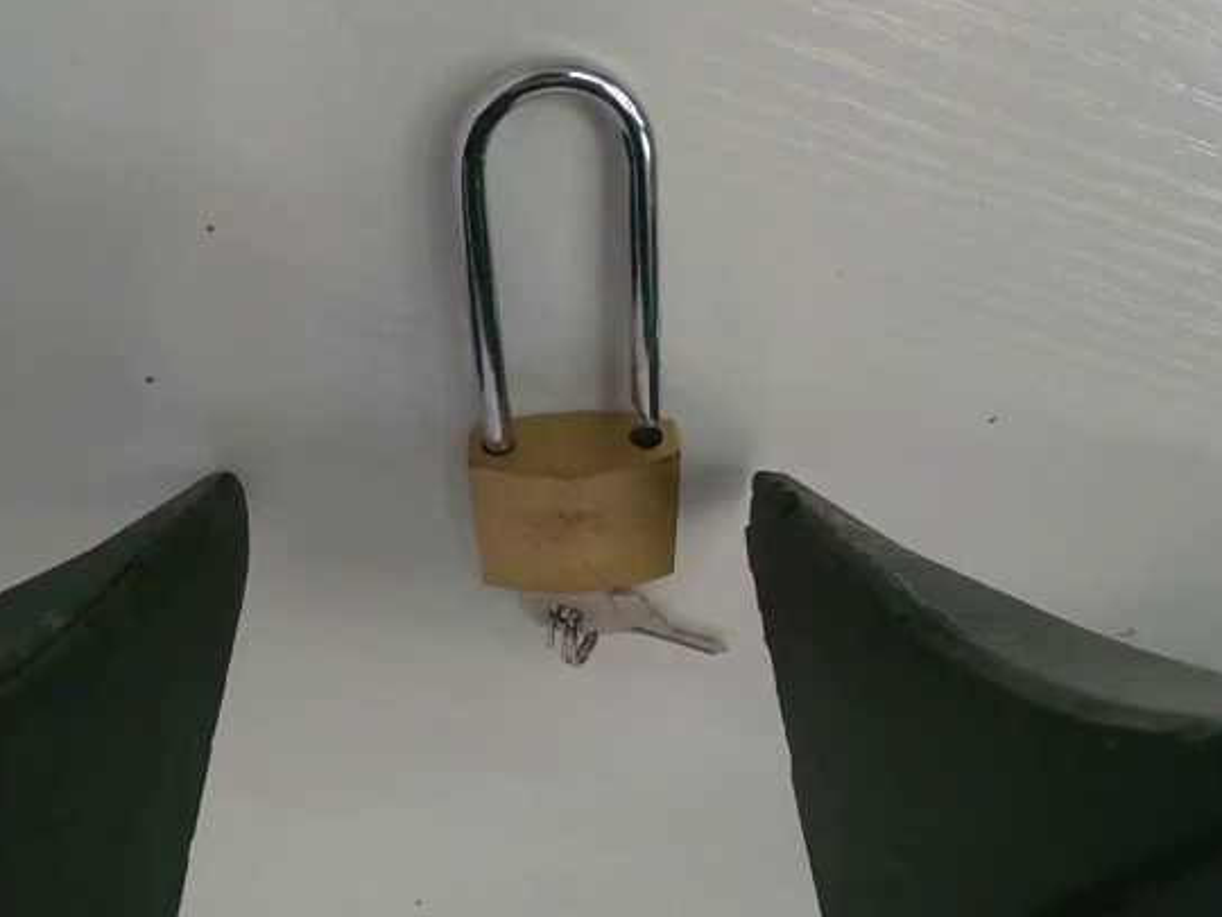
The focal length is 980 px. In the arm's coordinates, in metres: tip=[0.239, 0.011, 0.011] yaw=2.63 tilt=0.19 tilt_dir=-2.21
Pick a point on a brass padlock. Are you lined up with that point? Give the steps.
Brass padlock: at (573, 469)
Spot straight below the gripper: (499, 493)
Gap right in the image: about 0.011 m
Gap up in the image: about 0.012 m
Image right, in the arm's axes = (cos(yaw), sin(yaw)) = (cos(2.63), sin(2.63)) = (-0.872, 0.490)
Image up, in the arm's axes = (-sin(yaw), cos(yaw)) = (-0.490, -0.872)
Move = gap right * image right + gap up * image up = 0.011 * (-0.872, 0.490) + 0.012 * (-0.490, -0.872) = (-0.015, -0.005) m
Goal = tip + move = (0.239, 0.011) + (-0.015, -0.005) = (0.224, 0.006) m
Distance to move = sqrt((-0.015)^2 + (-0.005)^2) = 0.016 m
Lined up (within 0.02 m)? 0.016 < 0.02, so yes
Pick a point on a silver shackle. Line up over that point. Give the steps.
Silver shackle: at (566, 78)
Spot straight below the gripper: (499, 493)
Gap right in the image: about 0.008 m
Gap up in the image: about 0.065 m
Image right, in the arm's axes = (cos(yaw), sin(yaw)) = (cos(2.63), sin(2.63)) = (-0.872, 0.490)
Image up, in the arm's axes = (-sin(yaw), cos(yaw)) = (-0.490, -0.872)
Move = gap right * image right + gap up * image up = 0.008 * (-0.872, 0.490) + 0.065 * (-0.490, -0.872) = (-0.039, -0.053) m
Goal = tip + move = (0.239, 0.011) + (-0.039, -0.053) = (0.200, -0.042) m
Distance to move = sqrt((-0.039)^2 + (-0.053)^2) = 0.066 m
Lined up before moving (within 0.02 m)? 0.066 >= 0.02, so no
